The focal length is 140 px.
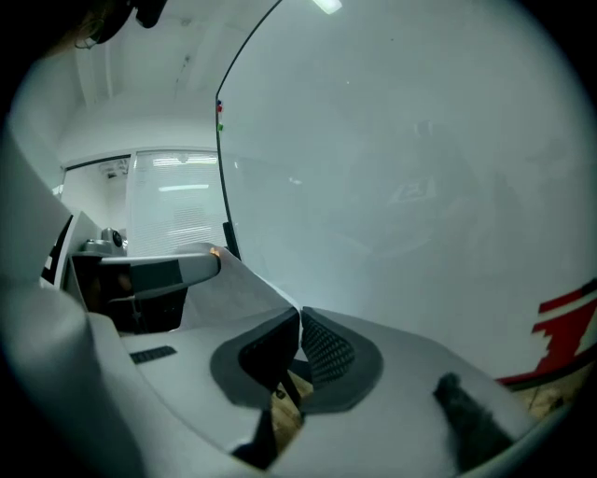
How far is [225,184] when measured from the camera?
0.348 meters

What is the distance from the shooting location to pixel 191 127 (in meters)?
1.161

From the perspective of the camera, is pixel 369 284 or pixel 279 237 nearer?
pixel 369 284

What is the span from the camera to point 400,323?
107mm

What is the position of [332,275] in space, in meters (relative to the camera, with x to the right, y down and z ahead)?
(0.035, 0.041, 0.152)

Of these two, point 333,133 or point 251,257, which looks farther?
point 251,257

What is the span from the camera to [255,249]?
279 millimetres

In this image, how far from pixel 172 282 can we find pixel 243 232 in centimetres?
23.0

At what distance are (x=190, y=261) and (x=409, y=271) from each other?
184mm

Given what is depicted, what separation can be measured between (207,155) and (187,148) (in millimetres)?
247

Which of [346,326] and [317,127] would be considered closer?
[346,326]

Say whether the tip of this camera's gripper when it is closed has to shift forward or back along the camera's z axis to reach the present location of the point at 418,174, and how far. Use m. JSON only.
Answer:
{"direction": "back", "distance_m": 0.028}

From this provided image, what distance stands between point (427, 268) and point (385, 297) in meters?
0.047

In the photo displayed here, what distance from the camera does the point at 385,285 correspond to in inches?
4.53

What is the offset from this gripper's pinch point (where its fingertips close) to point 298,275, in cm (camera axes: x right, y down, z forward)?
(0.3, -0.1, 8.8)

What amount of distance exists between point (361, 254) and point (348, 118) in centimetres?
13.2

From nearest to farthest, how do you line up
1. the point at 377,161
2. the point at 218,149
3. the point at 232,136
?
the point at 377,161, the point at 232,136, the point at 218,149

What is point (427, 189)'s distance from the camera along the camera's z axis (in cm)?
7.8

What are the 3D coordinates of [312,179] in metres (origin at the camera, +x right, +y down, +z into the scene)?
(0.014, -0.066, 0.150)

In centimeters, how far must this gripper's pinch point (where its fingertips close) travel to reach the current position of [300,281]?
8.7

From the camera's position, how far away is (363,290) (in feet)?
0.432

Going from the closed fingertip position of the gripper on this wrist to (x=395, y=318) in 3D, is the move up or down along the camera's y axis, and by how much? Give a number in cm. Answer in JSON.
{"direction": "down", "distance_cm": 2.4}

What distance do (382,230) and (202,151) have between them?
6.542ft

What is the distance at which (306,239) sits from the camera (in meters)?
0.171

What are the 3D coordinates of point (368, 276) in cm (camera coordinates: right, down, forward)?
(6.5, 3.6, 12.5)

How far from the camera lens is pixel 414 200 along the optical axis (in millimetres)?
86

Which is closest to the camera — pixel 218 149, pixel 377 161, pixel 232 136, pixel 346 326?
pixel 346 326
